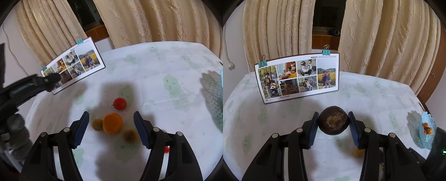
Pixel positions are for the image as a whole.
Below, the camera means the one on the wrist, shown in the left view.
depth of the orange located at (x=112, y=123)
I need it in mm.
approx. 137mm
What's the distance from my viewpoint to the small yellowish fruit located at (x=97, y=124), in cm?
approx. 15.3cm
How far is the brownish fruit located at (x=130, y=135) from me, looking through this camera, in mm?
approx. 119mm
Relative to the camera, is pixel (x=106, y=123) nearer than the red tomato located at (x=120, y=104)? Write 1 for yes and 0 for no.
1
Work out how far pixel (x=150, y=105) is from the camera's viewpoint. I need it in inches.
approx. 6.3in
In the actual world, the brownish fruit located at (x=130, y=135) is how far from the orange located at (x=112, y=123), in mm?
approx. 37mm
